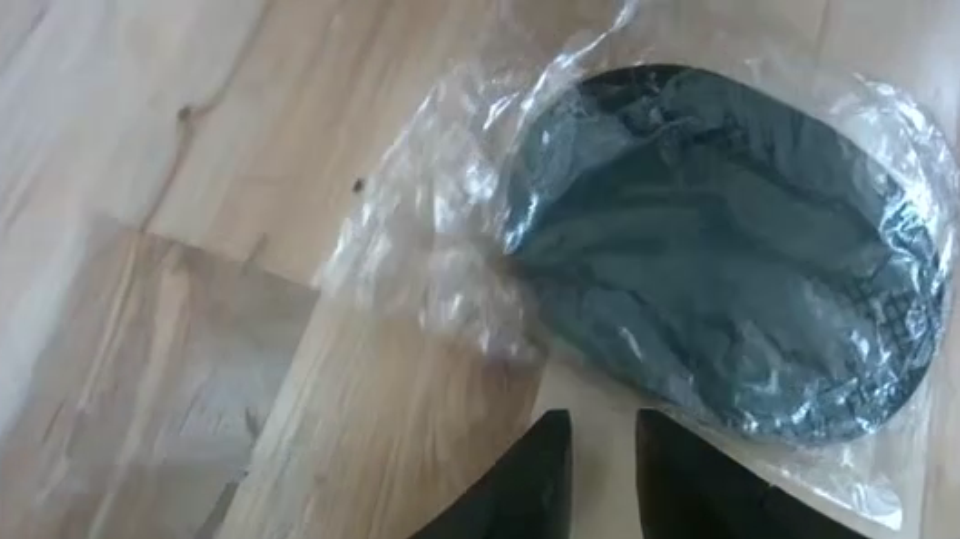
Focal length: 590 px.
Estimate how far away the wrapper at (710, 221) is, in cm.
13.2
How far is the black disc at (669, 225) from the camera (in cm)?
13.0
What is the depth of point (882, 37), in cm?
15.7
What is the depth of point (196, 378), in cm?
9.9
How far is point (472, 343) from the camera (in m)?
0.111
